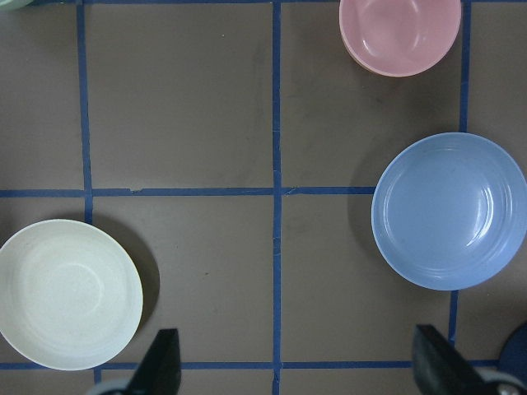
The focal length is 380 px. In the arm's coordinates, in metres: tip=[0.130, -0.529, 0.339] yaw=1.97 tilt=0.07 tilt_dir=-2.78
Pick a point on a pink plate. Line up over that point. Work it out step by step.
Pink plate: pixel (396, 37)
Where the gripper would land: (274, 230)
Offset right in the picture: about 0.155 m
Offset up in the picture: about 0.239 m
Picture right, in the arm's axes = (cos(yaw), sin(yaw)) = (cos(1.97), sin(1.97)) = (-0.389, 0.921)
Picture up, in the arm's axes = (-sin(yaw), cos(yaw)) = (-0.921, -0.389)
Move = offset right * picture right + offset up * picture up = 0.155 * (-0.389, 0.921) + 0.239 * (-0.921, -0.389) = (-0.280, 0.050) m
Goal = tip + move = (0.130, -0.529) + (-0.280, 0.050) = (-0.150, -0.479) m
Distance to move = sqrt((-0.280)^2 + 0.050^2) = 0.284 m
Lined up to begin with (within 0.02 m)? 0.284 >= 0.02, so no
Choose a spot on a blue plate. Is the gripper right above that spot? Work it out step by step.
Blue plate: pixel (449, 206)
Where the gripper would land: (274, 230)
Offset right in the picture: about 0.227 m
Offset up in the picture: about 0.027 m
Picture right, in the arm's axes = (cos(yaw), sin(yaw)) = (cos(1.97), sin(1.97)) = (-0.389, 0.921)
Picture up, in the arm's axes = (-sin(yaw), cos(yaw)) = (-0.921, -0.389)
Move = offset right * picture right + offset up * picture up = 0.227 * (-0.389, 0.921) + 0.027 * (-0.921, -0.389) = (-0.113, 0.199) m
Goal = tip + move = (0.130, -0.529) + (-0.113, 0.199) = (0.017, -0.330) m
Distance to move = sqrt((-0.113)^2 + 0.199^2) = 0.229 m
Lined up (within 0.02 m)? 0.229 >= 0.02, so no
